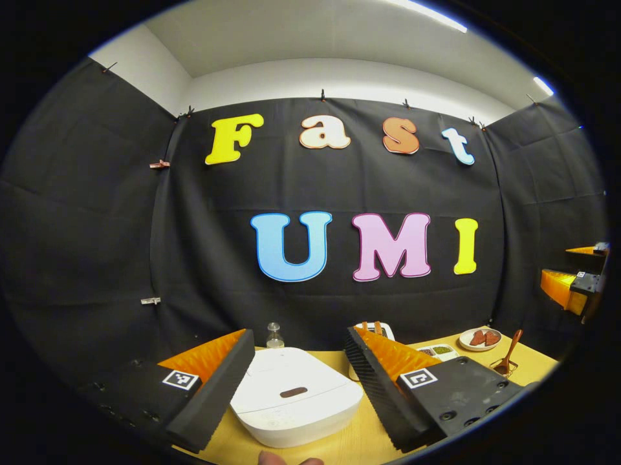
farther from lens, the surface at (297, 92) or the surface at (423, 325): the surface at (297, 92)
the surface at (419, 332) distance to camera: 75 centimeters
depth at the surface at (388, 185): 82 centimeters
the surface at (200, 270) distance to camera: 78 centimeters
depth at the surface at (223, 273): 77 centimeters
